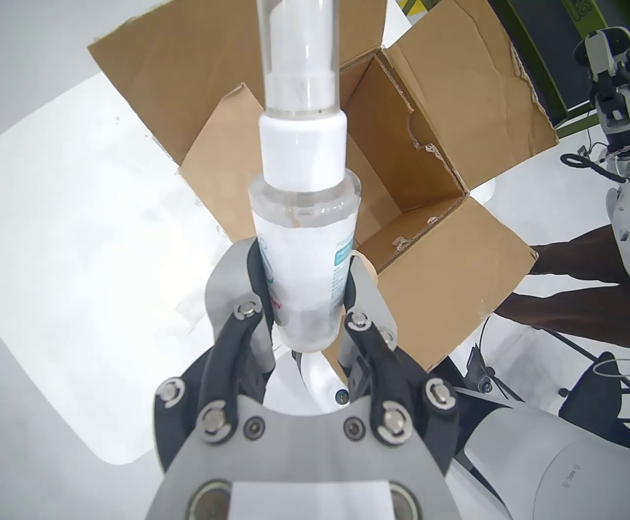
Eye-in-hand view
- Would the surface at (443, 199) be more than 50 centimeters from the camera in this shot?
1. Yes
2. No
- 2. No
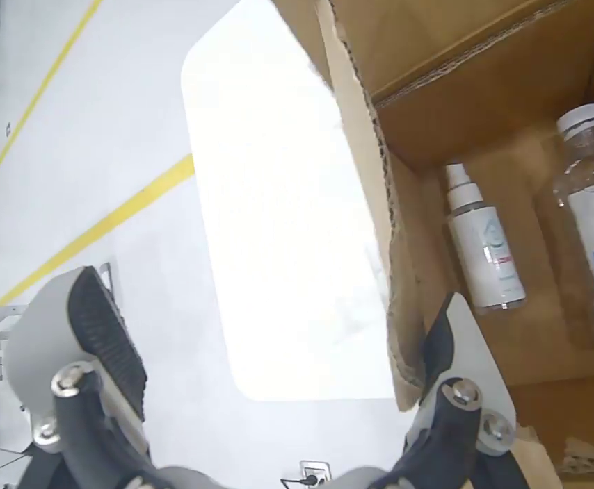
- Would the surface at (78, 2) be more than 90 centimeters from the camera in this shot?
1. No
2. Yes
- 2. Yes
